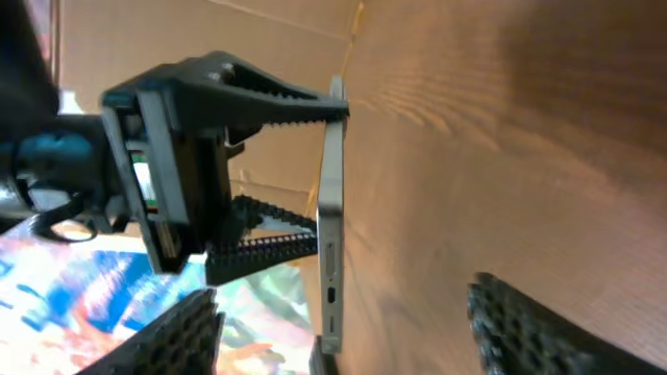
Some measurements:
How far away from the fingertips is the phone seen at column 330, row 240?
0.025 metres.
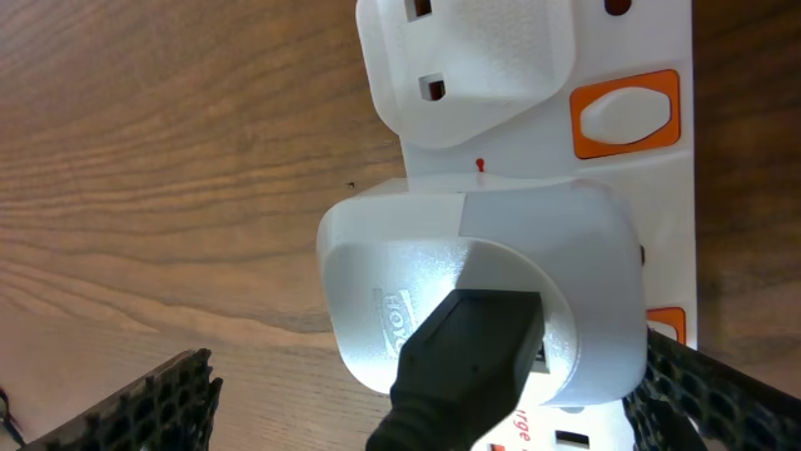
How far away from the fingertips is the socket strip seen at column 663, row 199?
0.071 metres.
